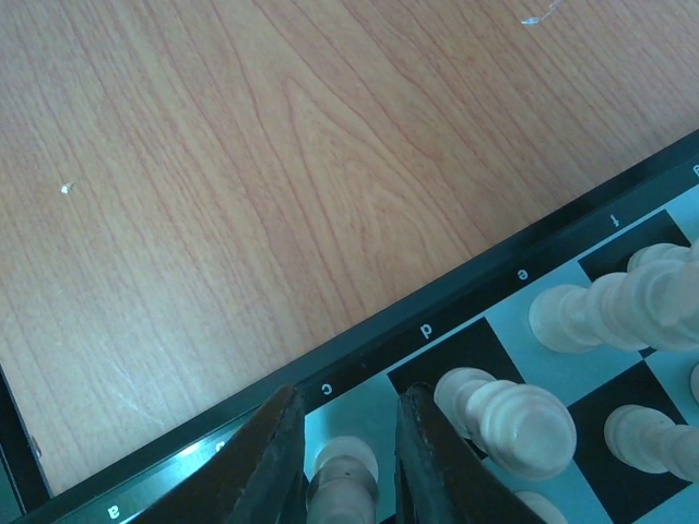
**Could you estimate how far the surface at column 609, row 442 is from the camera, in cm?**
11.1cm.

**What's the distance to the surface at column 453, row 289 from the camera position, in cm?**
12.1cm.

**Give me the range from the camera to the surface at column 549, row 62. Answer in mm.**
153mm.

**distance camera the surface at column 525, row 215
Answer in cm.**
14.2cm.

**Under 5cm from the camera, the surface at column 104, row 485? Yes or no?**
No.

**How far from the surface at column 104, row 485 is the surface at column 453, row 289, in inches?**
4.2in.

